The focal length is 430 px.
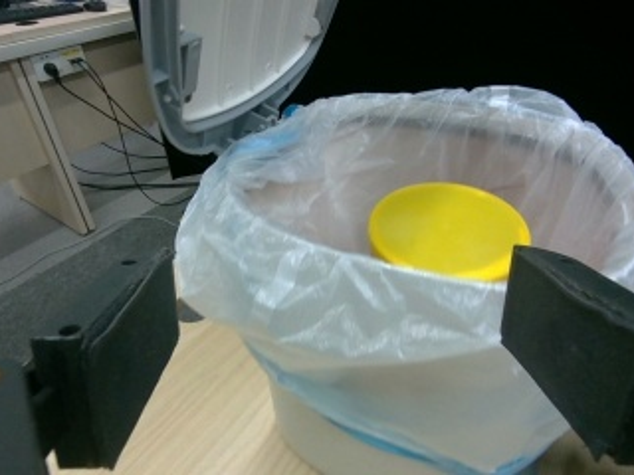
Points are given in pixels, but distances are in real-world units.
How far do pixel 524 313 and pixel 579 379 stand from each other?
16 millimetres

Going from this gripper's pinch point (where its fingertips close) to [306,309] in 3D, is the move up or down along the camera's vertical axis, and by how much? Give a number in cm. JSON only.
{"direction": "down", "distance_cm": 2.5}

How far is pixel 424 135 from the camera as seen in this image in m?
0.33

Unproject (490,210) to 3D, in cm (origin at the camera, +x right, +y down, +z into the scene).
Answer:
(8.3, -1.3, 20.8)

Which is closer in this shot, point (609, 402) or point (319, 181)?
point (609, 402)

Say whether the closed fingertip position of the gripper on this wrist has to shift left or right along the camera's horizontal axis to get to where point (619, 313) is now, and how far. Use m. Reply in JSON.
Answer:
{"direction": "right", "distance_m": 0.039}

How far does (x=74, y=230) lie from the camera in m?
1.72

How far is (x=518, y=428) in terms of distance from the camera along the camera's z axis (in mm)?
212

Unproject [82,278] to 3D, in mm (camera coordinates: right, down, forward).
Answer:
(-827, 143, 1481)

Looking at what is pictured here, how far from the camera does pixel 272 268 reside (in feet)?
0.62

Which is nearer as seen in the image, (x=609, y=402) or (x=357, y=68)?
(x=609, y=402)

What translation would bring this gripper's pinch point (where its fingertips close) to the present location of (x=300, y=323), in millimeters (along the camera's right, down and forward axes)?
(-15, 31, 73)

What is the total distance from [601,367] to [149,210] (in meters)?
1.91

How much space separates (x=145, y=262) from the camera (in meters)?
0.08

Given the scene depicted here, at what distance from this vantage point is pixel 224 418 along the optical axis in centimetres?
37.8

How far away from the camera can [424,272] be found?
0.558 ft

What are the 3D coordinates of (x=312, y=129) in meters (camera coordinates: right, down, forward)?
(-0.004, -0.074, 0.294)

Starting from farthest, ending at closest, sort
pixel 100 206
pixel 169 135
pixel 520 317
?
pixel 100 206, pixel 169 135, pixel 520 317

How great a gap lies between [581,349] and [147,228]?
180.2 cm

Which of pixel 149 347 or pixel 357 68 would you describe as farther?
pixel 357 68

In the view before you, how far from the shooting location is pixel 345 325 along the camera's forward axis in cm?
18.0

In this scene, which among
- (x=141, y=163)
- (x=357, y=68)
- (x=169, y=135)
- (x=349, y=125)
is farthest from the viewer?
(x=141, y=163)

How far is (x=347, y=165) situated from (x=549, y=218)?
0.15 metres

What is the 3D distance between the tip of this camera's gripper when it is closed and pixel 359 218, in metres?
0.25

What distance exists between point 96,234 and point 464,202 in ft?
5.76

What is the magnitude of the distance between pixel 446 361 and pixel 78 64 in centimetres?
159.8

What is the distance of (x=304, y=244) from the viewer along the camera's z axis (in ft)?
0.60
